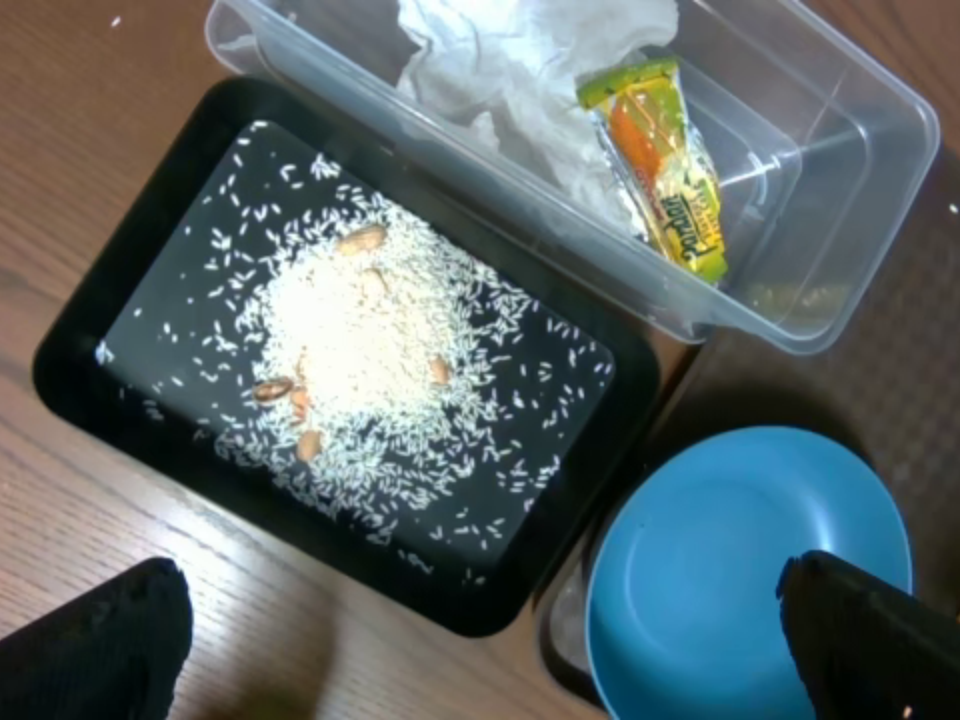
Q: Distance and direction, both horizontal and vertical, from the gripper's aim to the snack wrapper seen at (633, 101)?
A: I'd say 78 mm to the right and 46 mm up.
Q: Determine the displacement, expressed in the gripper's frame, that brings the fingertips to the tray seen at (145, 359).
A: Measured from the fingertips in the tool frame, the tray seen at (145, 359) lies 175 mm to the left, 75 mm down and 233 mm forward.
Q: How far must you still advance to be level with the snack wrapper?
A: About 283 mm along the axis.
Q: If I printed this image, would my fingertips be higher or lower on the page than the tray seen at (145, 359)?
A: The fingertips are lower in the image.
